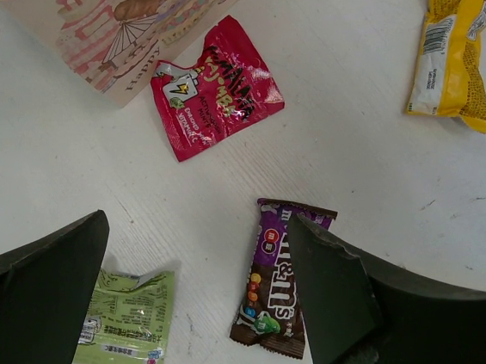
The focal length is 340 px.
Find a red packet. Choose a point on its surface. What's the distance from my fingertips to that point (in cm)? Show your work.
Where the fingertips would meet: pixel (196, 221), depth ≈ 14.9 cm
Red packet: pixel (209, 101), depth ≈ 28.5 cm
Forward = object depth - fingertip depth = 28.5 - 14.9 = 13.6 cm
Right of the fingertips ≈ 0.5 cm
Down from the fingertips ≈ -8.7 cm
Total distance = sqrt(forward^2 + right^2 + down^2) = sqrt(13.6^2 + 0.5^2 + (-8.7)^2) = 16.2 cm
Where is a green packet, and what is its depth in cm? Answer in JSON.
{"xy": [123, 337], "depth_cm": 28.9}
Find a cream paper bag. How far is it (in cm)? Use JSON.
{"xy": [110, 23], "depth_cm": 18.5}
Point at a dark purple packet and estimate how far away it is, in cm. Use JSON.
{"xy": [268, 320], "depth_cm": 27.0}
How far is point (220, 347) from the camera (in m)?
0.290
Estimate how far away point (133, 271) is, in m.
0.295
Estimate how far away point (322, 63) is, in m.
0.294
